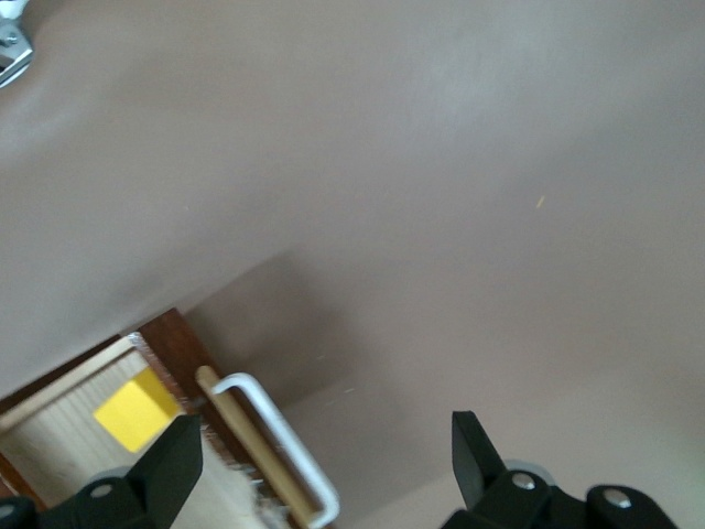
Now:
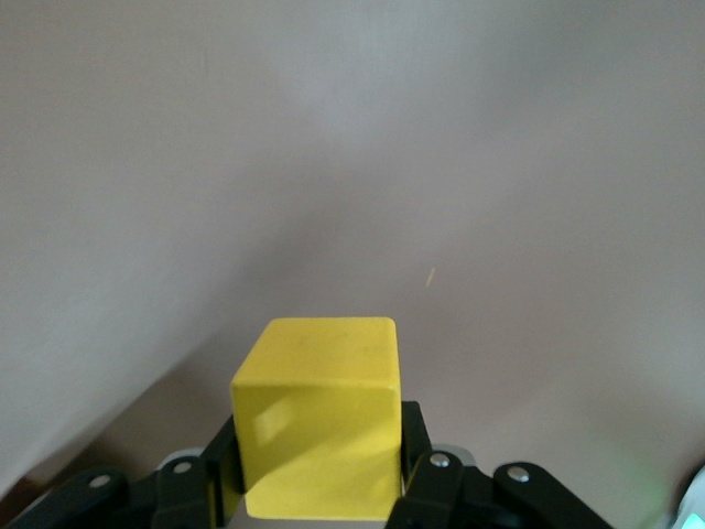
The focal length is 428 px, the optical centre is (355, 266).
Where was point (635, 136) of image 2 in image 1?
out of view
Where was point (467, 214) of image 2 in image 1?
[585, 142]
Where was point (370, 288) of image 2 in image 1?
[484, 198]
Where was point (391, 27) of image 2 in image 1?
out of view
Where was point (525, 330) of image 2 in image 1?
[623, 268]
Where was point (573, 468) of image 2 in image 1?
[651, 435]
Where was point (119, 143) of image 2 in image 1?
[295, 28]
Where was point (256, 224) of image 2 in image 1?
[394, 119]
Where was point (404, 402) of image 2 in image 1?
on the gripper
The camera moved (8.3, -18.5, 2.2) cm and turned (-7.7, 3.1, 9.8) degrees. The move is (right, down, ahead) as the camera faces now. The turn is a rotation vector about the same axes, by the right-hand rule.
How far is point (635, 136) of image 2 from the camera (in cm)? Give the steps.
In image 1: out of view, so can't triangulate
Depth ≈ 41.6 cm
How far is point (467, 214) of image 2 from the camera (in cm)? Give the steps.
In image 1: (585, 142)
Lens distortion: small
Without the rotation = (585, 142) rotated by (7.7, -3.1, -9.8) degrees = (538, 44)
Disparity in y = 44 - 214 = -170 px
Pixels from centre = 44 - 266 = -222 px
Depth = (focal length * move down - pixels from centre * move ahead) / disparity = (428 * (-18.5) - (-222) * 2.2) / (-170) = (-7918 - (-488.4)) / (-170) = -7429.6 / (-170) = 43.7 cm
